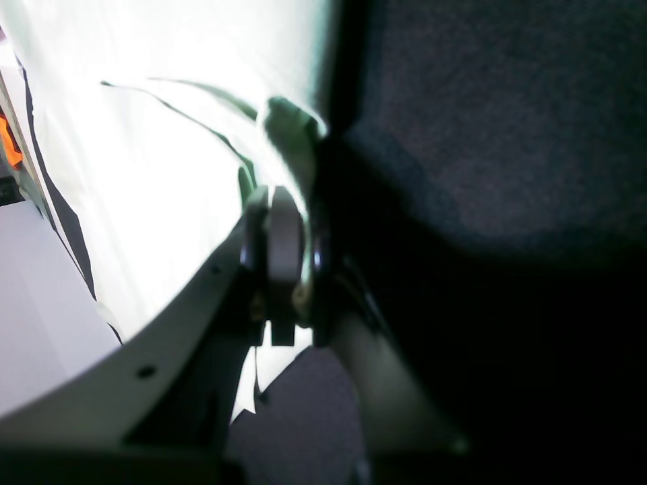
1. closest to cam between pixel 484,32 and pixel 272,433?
Pixel 484,32
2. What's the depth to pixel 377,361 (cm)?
Approximately 7.1 cm
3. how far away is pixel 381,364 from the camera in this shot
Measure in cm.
Approximately 6.9 cm
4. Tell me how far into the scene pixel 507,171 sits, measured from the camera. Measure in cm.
Approximately 8.0 cm
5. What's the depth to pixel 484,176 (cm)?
Approximately 8.4 cm
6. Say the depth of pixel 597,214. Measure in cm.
Approximately 7.3 cm
